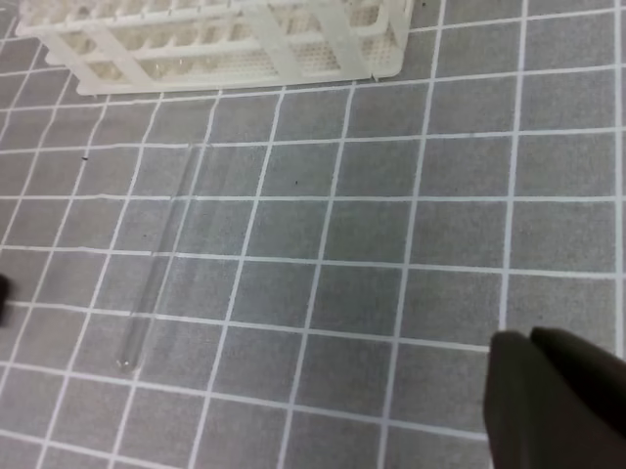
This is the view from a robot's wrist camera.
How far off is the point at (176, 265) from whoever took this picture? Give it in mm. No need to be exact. The distance between the lens and the point at (176, 265) is 354 millimeters.
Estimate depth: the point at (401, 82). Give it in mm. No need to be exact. The camera sees the point at (401, 82) at a depth of 350 millimeters.
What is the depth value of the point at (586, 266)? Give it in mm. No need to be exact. The estimated depth of the point at (586, 266) from the camera is 272 millimeters.
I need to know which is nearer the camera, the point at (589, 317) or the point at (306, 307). Comparing the point at (589, 317) and the point at (306, 307), the smaller distance from the camera belongs to the point at (589, 317).
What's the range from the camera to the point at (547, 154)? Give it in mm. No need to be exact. From the lens, the point at (547, 154) is about 301 millimeters away.
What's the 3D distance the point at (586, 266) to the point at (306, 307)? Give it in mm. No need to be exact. The Euclidean distance from the point at (586, 266) to the point at (306, 307) measures 135 millimeters.
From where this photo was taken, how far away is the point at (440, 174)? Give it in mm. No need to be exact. The estimated depth of the point at (440, 174) from the camera is 317 millimeters.
